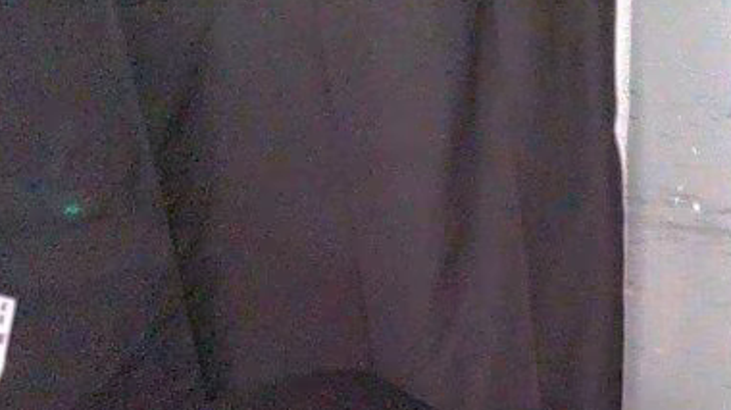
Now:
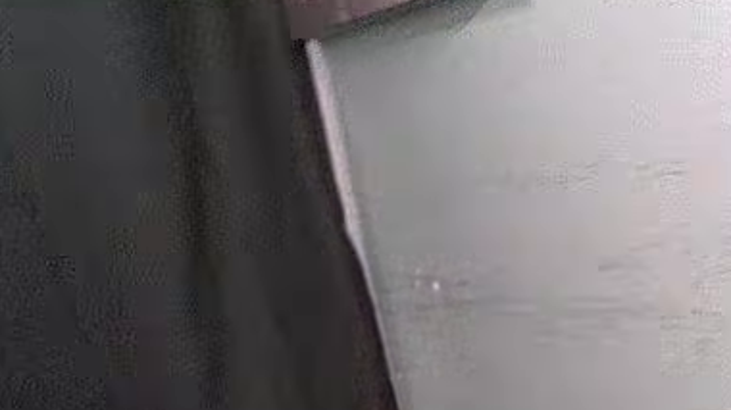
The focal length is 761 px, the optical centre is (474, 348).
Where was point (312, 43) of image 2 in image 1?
out of view
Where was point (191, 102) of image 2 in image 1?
out of view
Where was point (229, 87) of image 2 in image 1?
out of view
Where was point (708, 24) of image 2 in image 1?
out of view
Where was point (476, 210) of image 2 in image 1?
out of view
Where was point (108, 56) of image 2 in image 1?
out of view
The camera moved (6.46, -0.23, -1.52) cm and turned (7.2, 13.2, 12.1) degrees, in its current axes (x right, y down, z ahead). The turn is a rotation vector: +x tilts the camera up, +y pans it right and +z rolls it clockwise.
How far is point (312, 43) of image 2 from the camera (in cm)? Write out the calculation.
In image 1: out of view, so can't triangulate
Depth ≈ 84.6 cm
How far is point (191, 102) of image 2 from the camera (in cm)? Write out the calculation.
In image 1: out of view, so can't triangulate
Depth ≈ 80.4 cm
